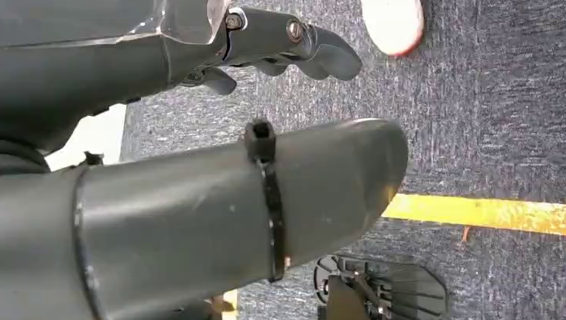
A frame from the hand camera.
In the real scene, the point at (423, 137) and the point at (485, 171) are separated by 111 millimetres, point to point.
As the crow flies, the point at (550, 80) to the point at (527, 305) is 330 millimetres.
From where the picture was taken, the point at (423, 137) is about 584 millimetres away.
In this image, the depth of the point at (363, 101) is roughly 654 millimetres.
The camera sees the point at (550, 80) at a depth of 491 millimetres.
